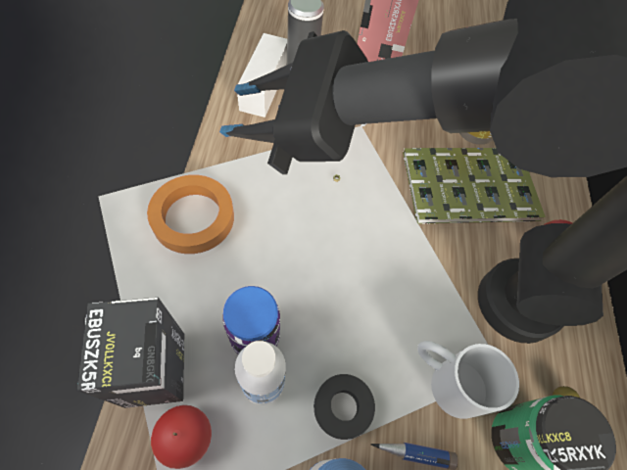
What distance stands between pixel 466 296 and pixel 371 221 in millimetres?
163

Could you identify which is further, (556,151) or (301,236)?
(301,236)

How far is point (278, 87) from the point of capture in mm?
379

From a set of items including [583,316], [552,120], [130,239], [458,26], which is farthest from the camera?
[458,26]

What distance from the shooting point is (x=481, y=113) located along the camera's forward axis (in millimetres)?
248

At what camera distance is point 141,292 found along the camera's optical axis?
0.546 metres

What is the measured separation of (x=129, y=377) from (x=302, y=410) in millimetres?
204

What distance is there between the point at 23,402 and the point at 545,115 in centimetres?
145.4

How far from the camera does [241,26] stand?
2.624 ft

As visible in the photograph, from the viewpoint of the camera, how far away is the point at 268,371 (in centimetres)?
38.6

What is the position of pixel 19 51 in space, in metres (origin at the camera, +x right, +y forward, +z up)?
(-1.251, 1.835, 0.780)

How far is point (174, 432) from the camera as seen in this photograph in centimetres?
42.5

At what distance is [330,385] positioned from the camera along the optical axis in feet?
1.612

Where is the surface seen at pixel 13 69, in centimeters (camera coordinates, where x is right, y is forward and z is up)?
(-124.1, 178.6, 68.7)

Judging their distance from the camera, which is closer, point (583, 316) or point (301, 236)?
point (583, 316)

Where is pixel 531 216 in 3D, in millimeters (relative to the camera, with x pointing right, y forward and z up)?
(317, 629, 26)

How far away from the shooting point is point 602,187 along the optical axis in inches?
35.09

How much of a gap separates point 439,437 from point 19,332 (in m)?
1.302

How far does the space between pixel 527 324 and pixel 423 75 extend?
1.266ft

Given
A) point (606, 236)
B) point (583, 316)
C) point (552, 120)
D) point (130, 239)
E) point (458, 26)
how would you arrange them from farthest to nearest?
point (458, 26) → point (130, 239) → point (583, 316) → point (606, 236) → point (552, 120)

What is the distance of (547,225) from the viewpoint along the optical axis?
48.7 cm

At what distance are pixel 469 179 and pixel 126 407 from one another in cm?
55.0

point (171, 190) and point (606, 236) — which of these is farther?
point (171, 190)
